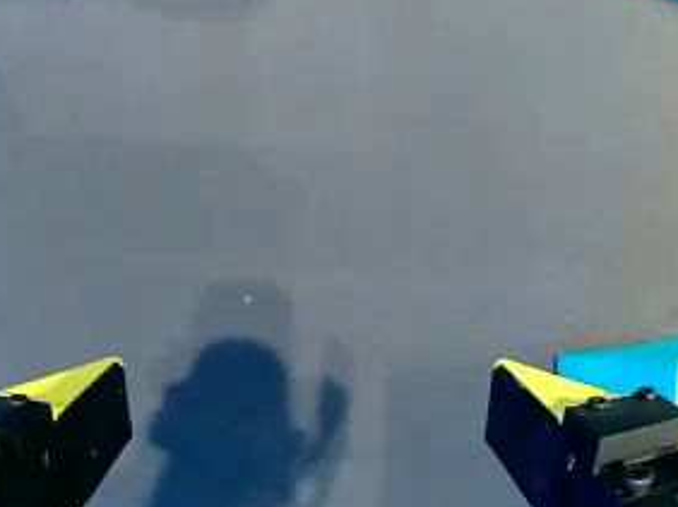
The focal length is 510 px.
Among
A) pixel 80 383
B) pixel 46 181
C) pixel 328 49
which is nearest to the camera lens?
pixel 80 383

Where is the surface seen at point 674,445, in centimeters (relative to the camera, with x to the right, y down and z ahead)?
(6.2, 3.8, 7.4)

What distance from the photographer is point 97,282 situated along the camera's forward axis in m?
0.34

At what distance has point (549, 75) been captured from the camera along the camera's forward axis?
42.1 cm

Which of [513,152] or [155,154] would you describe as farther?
[513,152]

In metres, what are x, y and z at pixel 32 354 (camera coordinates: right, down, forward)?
(-0.222, 0.082, 0.320)

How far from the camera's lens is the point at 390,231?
377mm

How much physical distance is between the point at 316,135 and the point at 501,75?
7.01 inches

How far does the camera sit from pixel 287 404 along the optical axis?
34.9 cm

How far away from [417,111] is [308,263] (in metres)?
0.15

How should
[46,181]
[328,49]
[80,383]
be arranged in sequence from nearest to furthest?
[80,383] → [46,181] → [328,49]

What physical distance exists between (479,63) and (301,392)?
1.010 ft

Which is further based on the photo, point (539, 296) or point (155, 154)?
point (539, 296)

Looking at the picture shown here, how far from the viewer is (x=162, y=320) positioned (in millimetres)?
341

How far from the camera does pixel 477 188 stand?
39.3 centimetres

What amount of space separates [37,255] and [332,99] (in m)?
0.26

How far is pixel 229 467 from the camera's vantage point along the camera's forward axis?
1.104 feet

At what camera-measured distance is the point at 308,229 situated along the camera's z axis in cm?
36.7

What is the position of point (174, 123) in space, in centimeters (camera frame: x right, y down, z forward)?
(-12.4, -9.6, 35.8)

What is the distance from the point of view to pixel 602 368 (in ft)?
1.07

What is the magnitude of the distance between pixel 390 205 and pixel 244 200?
4.30 inches

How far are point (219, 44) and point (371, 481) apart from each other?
0.36 m

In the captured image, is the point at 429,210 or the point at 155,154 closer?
the point at 155,154
